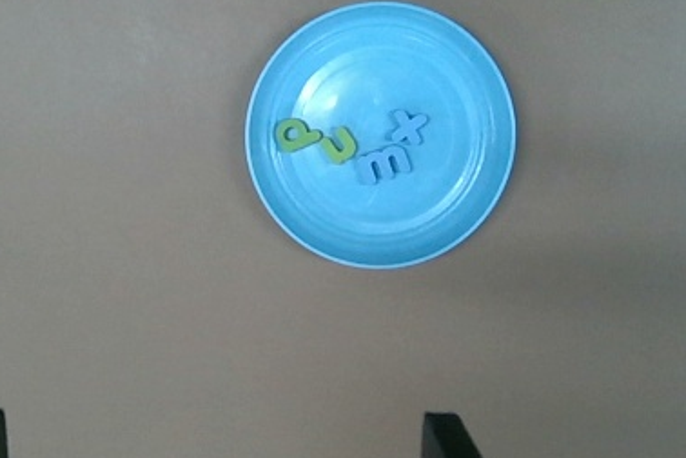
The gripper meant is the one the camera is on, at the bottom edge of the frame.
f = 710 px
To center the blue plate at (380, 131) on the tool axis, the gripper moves 10.4 cm right and 7.0 cm up.
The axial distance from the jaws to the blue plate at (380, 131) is 38.9 cm.
